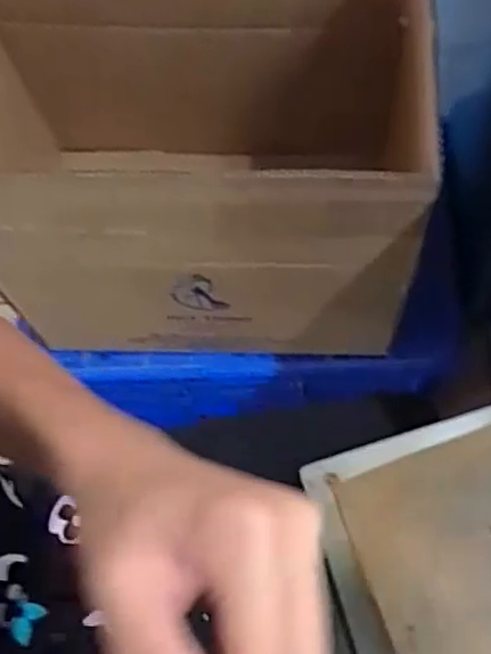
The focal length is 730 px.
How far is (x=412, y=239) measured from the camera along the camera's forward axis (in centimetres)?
69.5

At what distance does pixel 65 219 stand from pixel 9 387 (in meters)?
0.40

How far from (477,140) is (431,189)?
0.50 meters

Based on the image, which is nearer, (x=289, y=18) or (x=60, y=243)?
(x=60, y=243)

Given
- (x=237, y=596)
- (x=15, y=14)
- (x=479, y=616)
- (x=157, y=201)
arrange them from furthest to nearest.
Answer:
(x=15, y=14), (x=157, y=201), (x=479, y=616), (x=237, y=596)

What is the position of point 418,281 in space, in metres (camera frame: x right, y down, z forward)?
(0.268, -0.062, 1.148)

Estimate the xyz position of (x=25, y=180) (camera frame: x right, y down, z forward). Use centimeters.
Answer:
(-18.0, -11.4, 67.0)

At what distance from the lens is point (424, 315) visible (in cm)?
112.9

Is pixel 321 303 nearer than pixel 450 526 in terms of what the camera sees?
No

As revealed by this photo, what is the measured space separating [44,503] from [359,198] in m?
0.37

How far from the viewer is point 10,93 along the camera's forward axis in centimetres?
95.0

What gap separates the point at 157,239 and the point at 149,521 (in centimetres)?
52.5

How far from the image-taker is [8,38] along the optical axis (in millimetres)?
925

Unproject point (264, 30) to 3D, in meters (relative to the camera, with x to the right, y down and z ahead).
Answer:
(0.026, -0.305, 0.872)

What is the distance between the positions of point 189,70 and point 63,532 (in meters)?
0.65

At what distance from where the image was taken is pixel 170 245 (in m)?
0.74

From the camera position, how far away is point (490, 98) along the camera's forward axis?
1034 mm

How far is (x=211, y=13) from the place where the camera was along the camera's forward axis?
2.780 ft

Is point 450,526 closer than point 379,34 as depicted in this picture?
Yes

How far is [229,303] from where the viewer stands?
0.84m

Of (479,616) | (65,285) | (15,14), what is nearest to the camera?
(479,616)

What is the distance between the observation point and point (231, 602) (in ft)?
0.65

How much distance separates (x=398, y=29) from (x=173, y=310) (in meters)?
0.38
